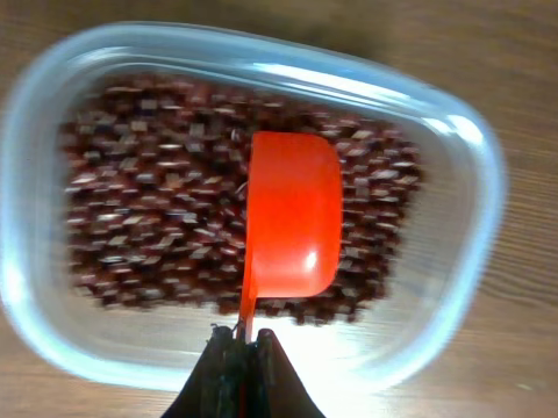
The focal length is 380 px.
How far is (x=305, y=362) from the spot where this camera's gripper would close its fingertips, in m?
0.151

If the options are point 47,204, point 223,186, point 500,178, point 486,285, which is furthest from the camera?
point 486,285

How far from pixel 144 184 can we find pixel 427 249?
16.5 cm

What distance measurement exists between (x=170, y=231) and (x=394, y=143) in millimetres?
94

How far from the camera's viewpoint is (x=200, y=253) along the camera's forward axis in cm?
14.7

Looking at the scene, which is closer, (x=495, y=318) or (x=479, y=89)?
(x=479, y=89)

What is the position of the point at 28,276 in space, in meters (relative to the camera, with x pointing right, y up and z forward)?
(-0.077, -0.021, 0.110)

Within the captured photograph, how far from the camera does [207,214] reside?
14.3 centimetres

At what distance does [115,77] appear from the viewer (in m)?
0.114

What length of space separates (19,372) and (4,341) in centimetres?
2.0

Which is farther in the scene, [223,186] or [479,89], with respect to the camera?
[479,89]

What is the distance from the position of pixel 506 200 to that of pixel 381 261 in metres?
0.108

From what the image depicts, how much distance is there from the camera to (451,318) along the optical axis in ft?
0.808

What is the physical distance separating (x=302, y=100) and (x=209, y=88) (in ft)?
0.113

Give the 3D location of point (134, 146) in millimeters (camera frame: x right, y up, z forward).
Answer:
(-50, 22, 128)

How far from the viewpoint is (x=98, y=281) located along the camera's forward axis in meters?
0.136

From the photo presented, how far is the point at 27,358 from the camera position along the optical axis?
0.194 meters

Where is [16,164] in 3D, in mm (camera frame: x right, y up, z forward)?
(-73, 12, 99)

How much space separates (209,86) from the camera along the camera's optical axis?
0.129 metres

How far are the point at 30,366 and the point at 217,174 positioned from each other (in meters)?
0.161

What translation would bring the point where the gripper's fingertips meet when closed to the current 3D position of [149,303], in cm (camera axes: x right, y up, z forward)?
(-4.4, -0.3, 5.3)

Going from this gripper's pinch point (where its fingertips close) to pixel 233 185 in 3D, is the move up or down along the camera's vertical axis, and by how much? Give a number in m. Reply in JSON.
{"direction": "up", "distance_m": 0.044}

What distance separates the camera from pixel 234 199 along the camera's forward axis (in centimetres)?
14.3

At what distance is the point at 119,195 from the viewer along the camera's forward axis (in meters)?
0.132

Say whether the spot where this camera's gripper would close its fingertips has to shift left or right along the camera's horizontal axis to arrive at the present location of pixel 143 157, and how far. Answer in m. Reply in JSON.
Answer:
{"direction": "left", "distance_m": 0.040}

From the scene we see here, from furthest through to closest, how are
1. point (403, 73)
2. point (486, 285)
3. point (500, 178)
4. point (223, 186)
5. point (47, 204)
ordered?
1. point (486, 285)
2. point (500, 178)
3. point (403, 73)
4. point (223, 186)
5. point (47, 204)
